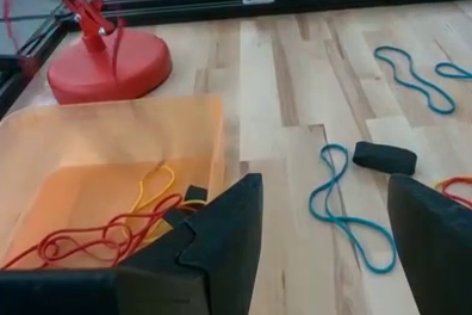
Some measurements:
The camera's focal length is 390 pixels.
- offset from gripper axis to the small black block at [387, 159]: Right by 7 cm; down by 9 cm
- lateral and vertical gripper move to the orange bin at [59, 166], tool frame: Left by 23 cm; down by 11 cm
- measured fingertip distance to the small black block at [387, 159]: 24 cm
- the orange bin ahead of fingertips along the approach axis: 23 cm
